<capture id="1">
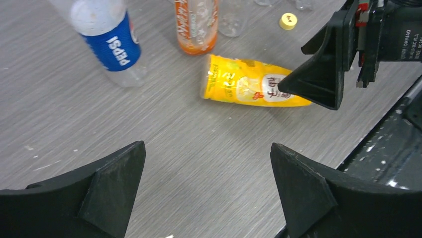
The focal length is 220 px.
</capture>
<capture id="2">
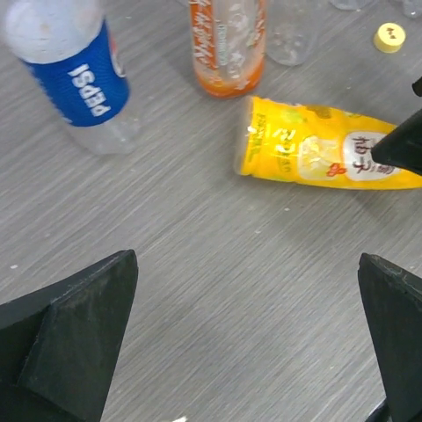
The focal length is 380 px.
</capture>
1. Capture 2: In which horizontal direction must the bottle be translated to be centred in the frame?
right
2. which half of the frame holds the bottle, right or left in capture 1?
left
